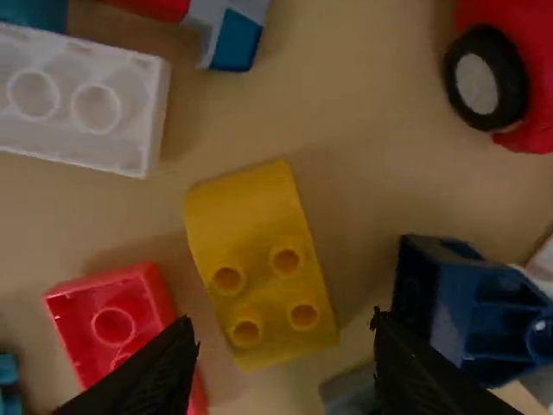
**How far forward until the jaws are level with the yellow block at 260,260? Use inches.**
0.3 inches.

**Need to align with the yellow block at 260,260: what's my horizontal and vertical correction? Use inches.**
Left by 0.3 inches, up by 0.7 inches.

**Operator question: how far should I jog the arm left/right and up/down to center on the white block at 79,98?
Options: left by 2.2 inches, up by 2.4 inches | right by 2.2 inches, up by 2.4 inches | left by 2.2 inches, down by 2.4 inches | right by 2.2 inches, down by 2.4 inches**
left by 2.2 inches, up by 2.4 inches

**Robot, how far forward along the tool axis is the white block at 79,98 from your fingertips?
Options: 3.8 inches | 0.9 inches | 1.8 inches**
0.9 inches

